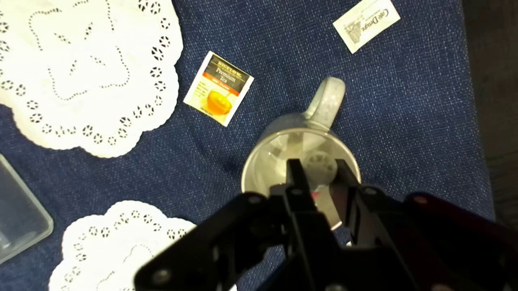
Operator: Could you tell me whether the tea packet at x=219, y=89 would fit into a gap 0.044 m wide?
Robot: No.
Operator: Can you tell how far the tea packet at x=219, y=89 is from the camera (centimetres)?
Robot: 32.8 cm.
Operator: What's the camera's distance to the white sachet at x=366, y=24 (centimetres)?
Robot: 30.3 cm.
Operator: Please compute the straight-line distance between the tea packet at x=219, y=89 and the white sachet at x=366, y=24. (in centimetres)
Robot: 16.7 cm.
